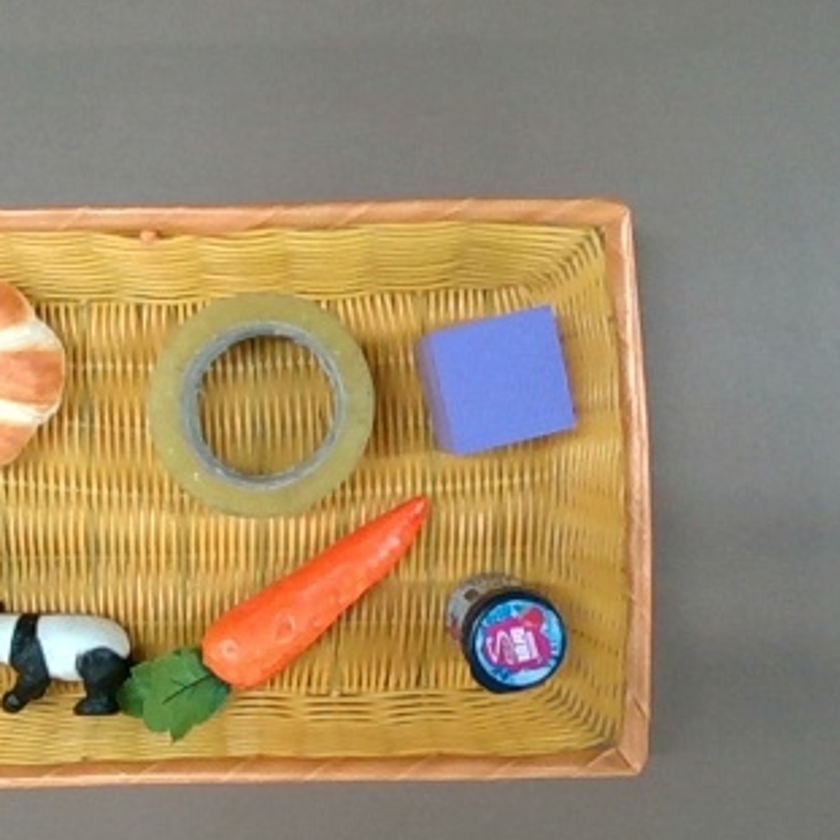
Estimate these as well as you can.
1. To switch this shot from landscape to portrait, suppose you rotate it a quarter turn to the right, clockwise. Would the blue-purple block seen at x=495, y=382 then sit below or above the tape?
Below.
2. After rotating the image a quarter turn to the right, would the tape sit below or above the blue-purple block seen at x=495, y=382?
Above.
3. Is the statement that the tape outsizes the basket seen at x=82, y=528 in real life untrue?
Yes.
4. If only a small saucer is free to put one down on, which would fit on it less easily, the tape or the basket seen at x=82, y=528?
The basket.
